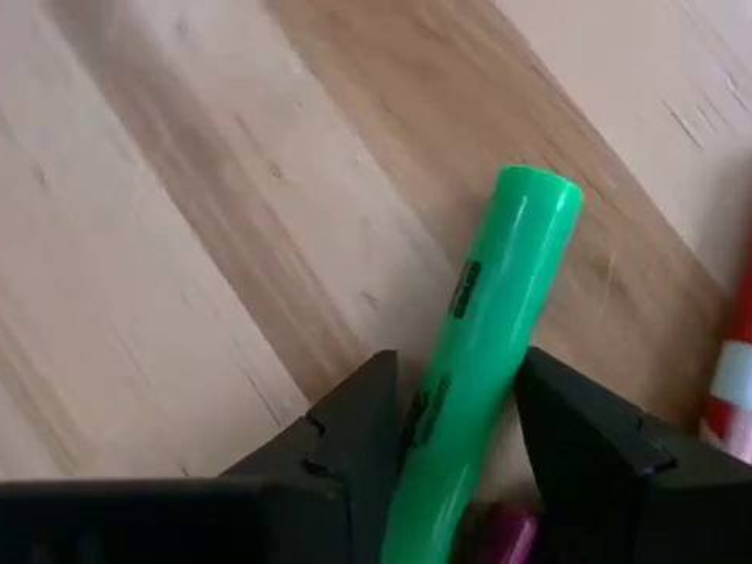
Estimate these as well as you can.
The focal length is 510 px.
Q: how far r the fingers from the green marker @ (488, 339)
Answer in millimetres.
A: 25
